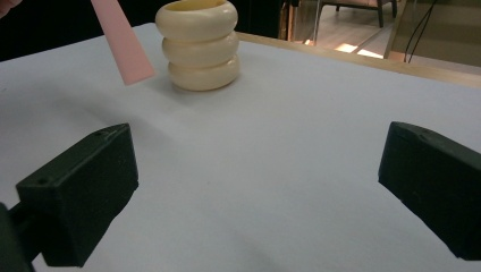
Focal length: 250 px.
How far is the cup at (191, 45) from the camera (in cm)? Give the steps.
Real size ≈ 9.5 cm
Edges: (162, 45), (237, 45)
Apparent size = 237 - 162 = 75 px
Depth = focal length * real size / apparent size = 250 * 9.5 / 75 = 31.7 cm
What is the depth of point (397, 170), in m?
0.08
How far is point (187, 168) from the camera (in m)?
0.22
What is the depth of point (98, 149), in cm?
6.9
